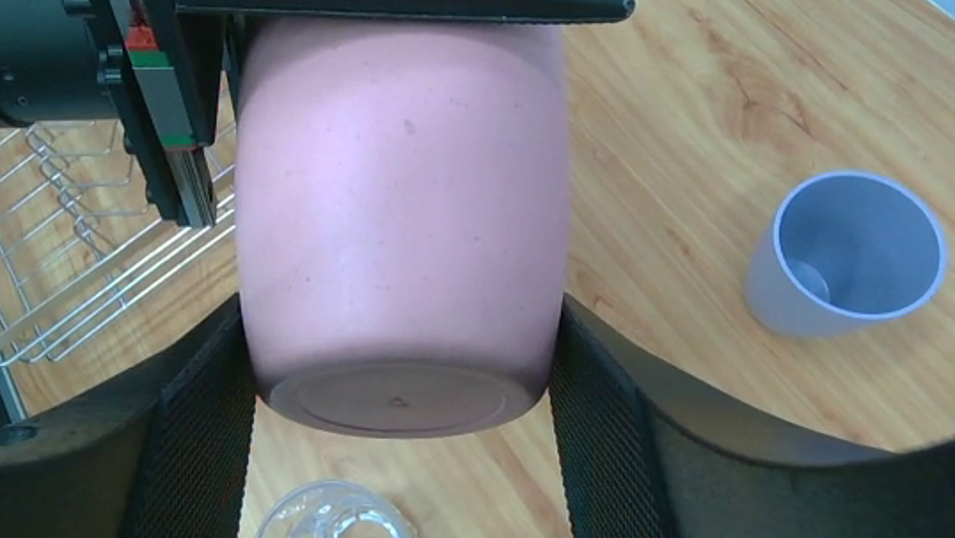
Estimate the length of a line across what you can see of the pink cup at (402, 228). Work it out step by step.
Actual size ≈ 6.0 cm
Edge pixels: (236, 228), (567, 228)
Size in pixels = 567 - 236 = 331 px
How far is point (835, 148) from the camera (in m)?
0.464
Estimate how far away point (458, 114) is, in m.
0.115
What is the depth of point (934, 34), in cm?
48.0
